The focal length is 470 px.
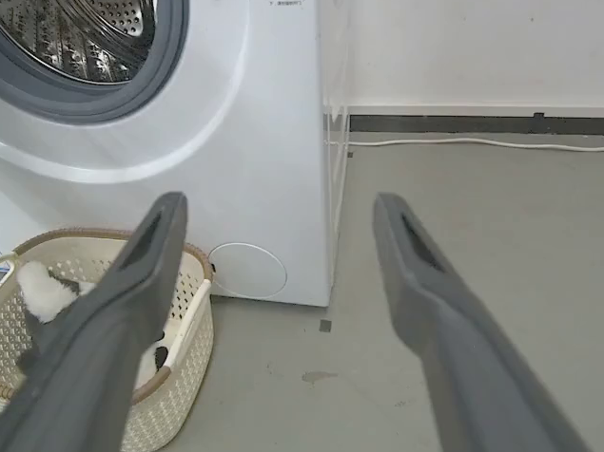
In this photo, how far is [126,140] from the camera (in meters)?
0.548

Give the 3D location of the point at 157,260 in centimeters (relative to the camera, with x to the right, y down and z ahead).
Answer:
(-2.8, 0.6, 8.8)

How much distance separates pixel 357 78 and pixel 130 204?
589 mm

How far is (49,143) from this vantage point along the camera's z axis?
57.1 centimetres

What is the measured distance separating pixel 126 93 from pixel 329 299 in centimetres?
38.3

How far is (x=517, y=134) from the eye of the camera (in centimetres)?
102.1

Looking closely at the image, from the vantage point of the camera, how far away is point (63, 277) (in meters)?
0.664

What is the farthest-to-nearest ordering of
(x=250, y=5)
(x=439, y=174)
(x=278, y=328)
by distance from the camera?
(x=439, y=174)
(x=278, y=328)
(x=250, y=5)

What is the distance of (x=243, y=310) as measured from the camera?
0.711 meters

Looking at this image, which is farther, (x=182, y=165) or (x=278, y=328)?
(x=278, y=328)

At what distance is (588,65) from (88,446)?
1.086 meters

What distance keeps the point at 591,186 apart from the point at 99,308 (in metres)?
0.989

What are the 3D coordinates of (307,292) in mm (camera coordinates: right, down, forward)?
(7, 91, 662)

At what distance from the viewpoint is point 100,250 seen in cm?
64.2

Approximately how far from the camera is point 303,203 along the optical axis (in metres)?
0.549

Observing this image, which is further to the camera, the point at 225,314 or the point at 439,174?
the point at 439,174

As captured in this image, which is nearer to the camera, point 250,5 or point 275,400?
point 250,5

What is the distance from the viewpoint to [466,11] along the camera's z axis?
87.0cm

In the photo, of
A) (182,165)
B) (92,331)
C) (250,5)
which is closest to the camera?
(92,331)

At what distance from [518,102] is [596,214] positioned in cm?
28.3

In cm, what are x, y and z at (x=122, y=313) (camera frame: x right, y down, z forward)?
(-3.0, 1.5, 7.8)

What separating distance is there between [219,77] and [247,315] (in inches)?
14.59

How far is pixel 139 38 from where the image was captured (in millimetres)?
807
